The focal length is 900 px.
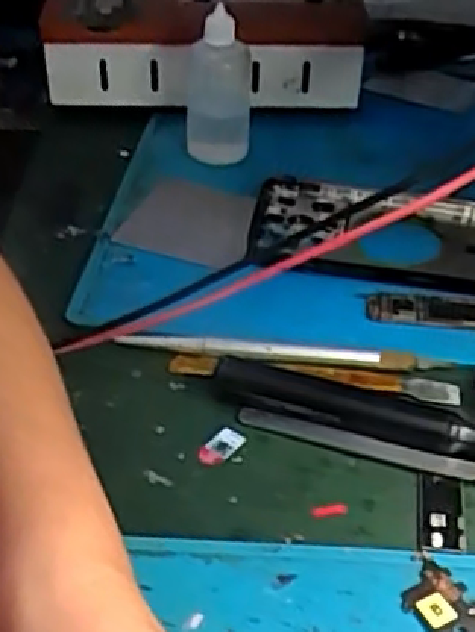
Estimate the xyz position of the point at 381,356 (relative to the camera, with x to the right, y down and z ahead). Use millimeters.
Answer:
(61, 18, 382)

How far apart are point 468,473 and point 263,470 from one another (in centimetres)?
7.8

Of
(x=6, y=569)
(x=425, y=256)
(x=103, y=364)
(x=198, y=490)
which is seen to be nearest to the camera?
(x=6, y=569)

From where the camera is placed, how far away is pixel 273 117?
550mm

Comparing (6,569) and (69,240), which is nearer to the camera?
(6,569)

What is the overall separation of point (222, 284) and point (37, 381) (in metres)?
0.10

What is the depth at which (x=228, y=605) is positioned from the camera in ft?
0.94

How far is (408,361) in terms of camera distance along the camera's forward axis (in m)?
0.38

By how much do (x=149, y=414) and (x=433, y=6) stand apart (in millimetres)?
445

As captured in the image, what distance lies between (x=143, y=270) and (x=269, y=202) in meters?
0.08

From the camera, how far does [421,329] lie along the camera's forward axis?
40.5cm

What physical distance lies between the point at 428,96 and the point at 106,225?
239mm

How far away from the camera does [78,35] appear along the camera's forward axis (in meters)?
0.52

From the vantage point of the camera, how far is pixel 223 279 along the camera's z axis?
35.9 centimetres

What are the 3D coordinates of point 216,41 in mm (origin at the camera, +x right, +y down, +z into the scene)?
(-11, -143, 479)

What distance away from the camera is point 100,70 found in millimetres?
542

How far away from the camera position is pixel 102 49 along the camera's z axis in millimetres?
536

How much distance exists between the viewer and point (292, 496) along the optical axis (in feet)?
1.08

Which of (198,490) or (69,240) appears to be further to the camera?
(69,240)

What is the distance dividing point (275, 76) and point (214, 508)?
0.31m

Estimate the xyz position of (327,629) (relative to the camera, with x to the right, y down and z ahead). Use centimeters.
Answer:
(2.9, 10.1, 28.2)

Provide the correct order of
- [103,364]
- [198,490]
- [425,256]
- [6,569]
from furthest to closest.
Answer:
1. [425,256]
2. [103,364]
3. [198,490]
4. [6,569]
